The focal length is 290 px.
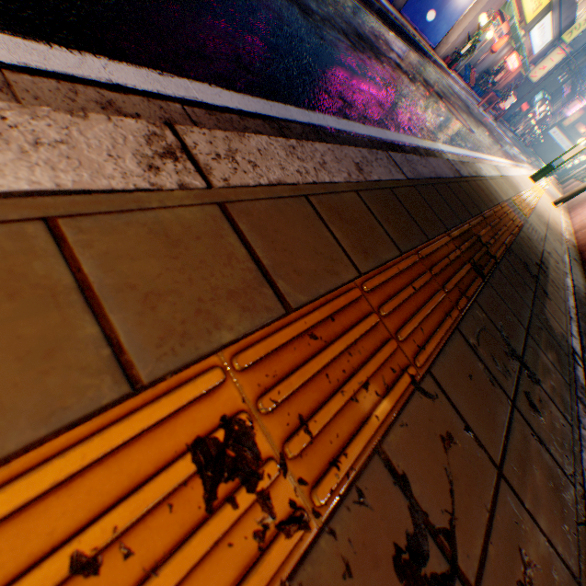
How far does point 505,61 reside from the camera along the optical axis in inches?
864

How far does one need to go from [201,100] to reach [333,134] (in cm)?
98

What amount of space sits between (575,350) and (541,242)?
215 centimetres

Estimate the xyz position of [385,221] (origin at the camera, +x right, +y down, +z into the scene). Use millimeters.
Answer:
(395, -305, 1252)

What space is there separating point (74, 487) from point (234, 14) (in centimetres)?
282

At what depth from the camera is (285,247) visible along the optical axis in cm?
79

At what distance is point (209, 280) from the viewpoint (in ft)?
1.98

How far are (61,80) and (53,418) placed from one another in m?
1.06

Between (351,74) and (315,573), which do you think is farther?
(351,74)

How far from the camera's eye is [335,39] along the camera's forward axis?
3.70 m

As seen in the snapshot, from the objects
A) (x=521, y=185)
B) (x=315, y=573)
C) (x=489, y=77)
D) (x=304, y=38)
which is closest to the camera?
(x=315, y=573)

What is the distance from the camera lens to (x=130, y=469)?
385 mm

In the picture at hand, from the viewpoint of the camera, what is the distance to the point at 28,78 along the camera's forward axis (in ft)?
2.76

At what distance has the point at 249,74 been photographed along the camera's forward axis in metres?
1.73

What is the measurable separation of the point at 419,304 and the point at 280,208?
1.97ft

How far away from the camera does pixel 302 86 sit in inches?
84.4

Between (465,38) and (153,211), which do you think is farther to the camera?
(465,38)

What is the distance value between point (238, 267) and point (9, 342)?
1.29ft

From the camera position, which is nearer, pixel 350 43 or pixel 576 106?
pixel 350 43

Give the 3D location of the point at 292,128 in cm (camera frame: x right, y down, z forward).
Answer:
(-1, -93, 167)

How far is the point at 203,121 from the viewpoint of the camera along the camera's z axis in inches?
47.8

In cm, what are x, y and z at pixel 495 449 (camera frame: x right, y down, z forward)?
(60, 47, 88)

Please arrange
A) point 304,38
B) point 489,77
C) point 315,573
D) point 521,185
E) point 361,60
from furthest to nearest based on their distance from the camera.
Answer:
1. point 489,77
2. point 521,185
3. point 361,60
4. point 304,38
5. point 315,573
